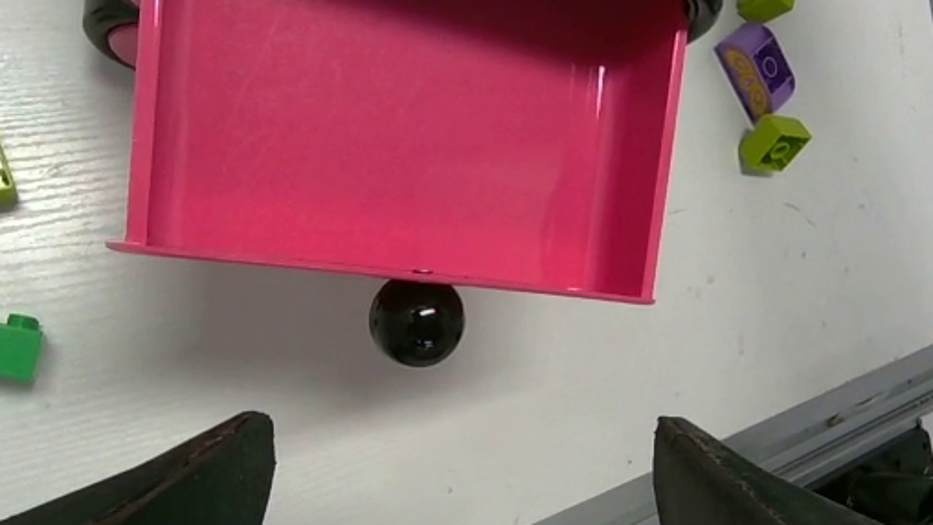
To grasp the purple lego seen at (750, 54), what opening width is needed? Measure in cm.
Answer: ~3.9 cm.
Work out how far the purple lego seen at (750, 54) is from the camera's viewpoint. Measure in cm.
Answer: ~47.6 cm.
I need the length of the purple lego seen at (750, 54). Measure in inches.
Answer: ~2.3 in.
